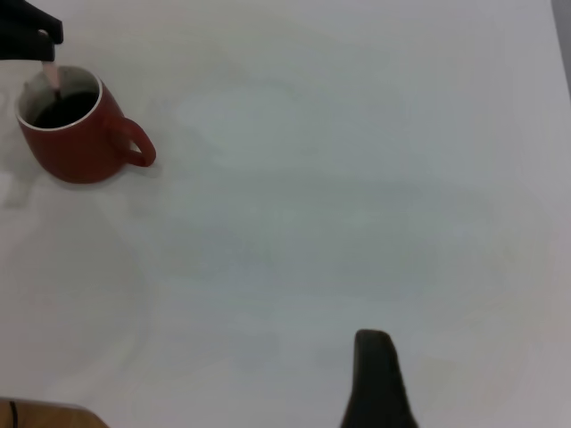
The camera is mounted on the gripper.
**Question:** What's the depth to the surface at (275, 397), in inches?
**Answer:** Approx. 18.1 in.

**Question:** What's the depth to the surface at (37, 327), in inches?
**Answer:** Approx. 19.2 in.

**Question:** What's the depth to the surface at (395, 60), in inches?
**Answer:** Approx. 25.3 in.

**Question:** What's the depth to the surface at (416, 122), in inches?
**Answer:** Approx. 23.6 in.

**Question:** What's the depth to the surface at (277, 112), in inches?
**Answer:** Approx. 23.8 in.

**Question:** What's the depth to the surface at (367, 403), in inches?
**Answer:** Approx. 3.7 in.

